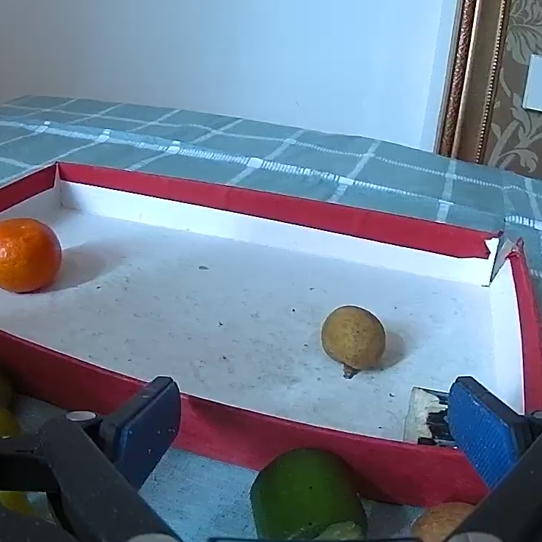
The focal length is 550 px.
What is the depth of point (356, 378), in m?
0.24
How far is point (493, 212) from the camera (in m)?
0.48
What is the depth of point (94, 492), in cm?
6.4
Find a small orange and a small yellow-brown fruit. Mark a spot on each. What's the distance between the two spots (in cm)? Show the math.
Small orange: pixel (20, 251), depth ≈ 25.6 cm
Small yellow-brown fruit: pixel (350, 334), depth ≈ 24.1 cm
Difference across the image ≈ 17.2 cm
Depth difference = 25.6 − 24.1 = 1.5 cm
Straight-line distance = √(difference across the image² + depth difference²) = √(17.2² + 1.5²) = 17.3 cm
